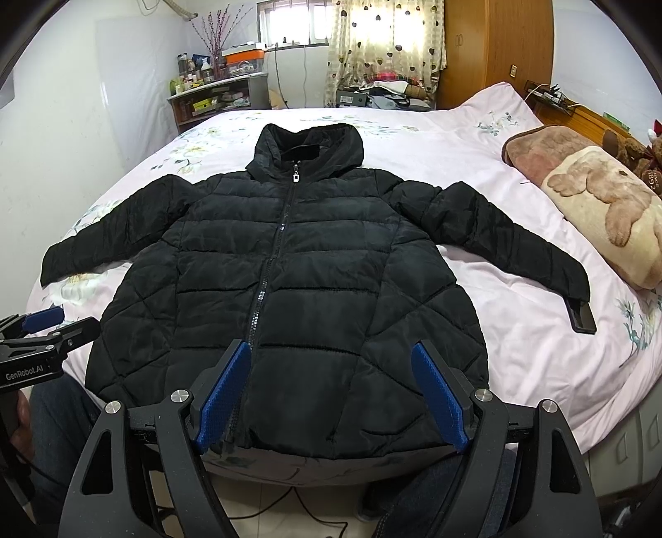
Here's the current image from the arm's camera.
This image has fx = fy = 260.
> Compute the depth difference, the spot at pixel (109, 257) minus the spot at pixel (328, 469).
0.118 metres
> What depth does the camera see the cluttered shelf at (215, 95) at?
1.500 metres
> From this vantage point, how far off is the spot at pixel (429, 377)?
0.092 metres
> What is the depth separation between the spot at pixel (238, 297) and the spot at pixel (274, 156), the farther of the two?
0.249 metres
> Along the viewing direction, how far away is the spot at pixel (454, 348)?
0.225 metres
